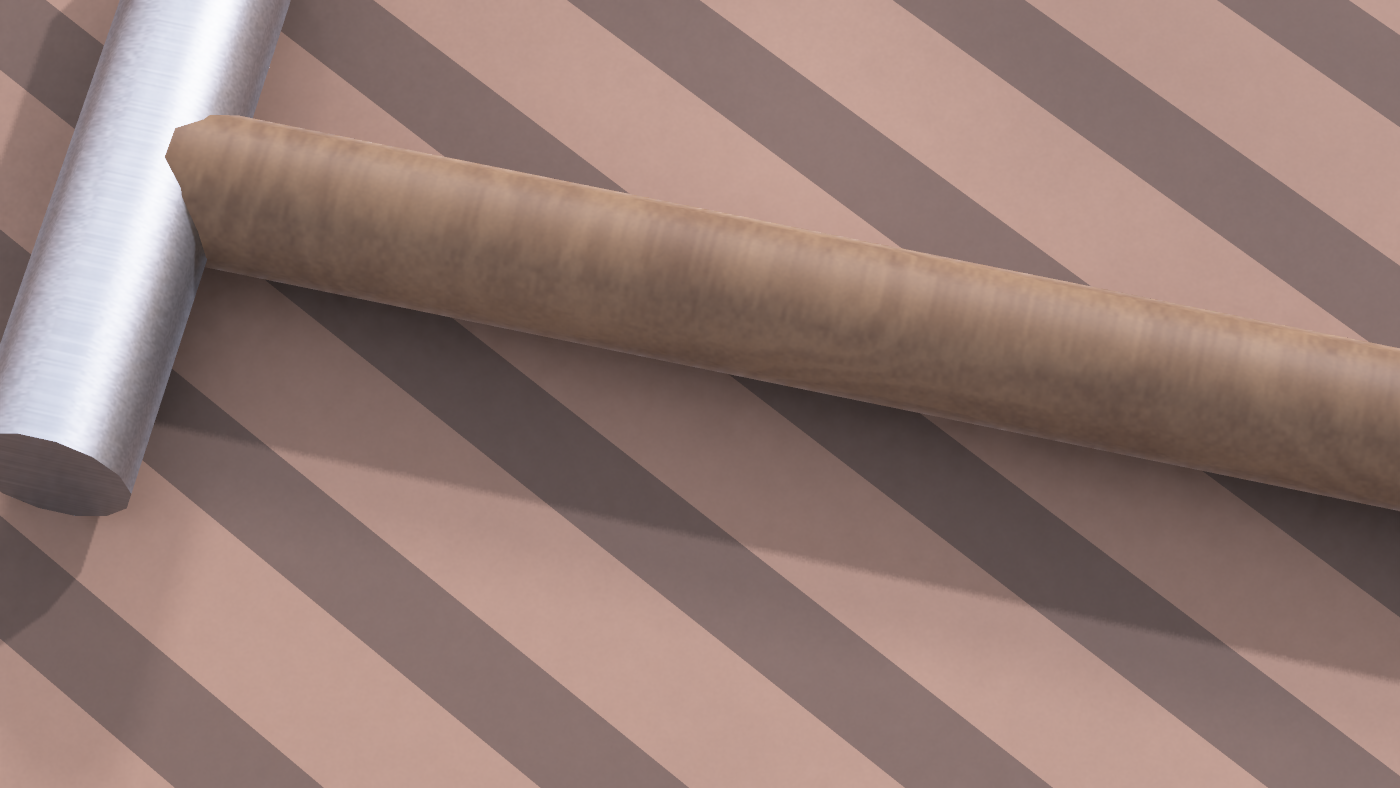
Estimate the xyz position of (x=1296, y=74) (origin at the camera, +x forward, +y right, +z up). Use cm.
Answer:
(63.8, 10.0, 5.4)

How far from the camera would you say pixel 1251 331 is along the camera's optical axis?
1.931 feet

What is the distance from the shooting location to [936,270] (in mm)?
592

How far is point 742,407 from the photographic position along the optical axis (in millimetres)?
608

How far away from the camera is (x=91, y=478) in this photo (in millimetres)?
583

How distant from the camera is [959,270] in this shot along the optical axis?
0.593m

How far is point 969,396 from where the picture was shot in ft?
1.935

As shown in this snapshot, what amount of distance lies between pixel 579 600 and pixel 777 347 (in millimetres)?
50

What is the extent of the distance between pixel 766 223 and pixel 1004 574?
0.067 m

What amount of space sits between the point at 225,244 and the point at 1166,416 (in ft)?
0.493

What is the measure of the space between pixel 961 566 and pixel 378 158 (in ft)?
0.368

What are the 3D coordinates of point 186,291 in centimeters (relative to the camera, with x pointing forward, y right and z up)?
(59.7, -8.1, 1.6)

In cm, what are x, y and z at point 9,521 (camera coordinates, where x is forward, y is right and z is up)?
(59.6, -10.9, -2.0)

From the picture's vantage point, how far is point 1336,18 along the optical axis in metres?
0.644

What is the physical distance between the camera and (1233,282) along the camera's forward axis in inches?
24.40

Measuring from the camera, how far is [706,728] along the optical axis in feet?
1.910

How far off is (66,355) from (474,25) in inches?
3.98

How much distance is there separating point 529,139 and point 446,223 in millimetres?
41
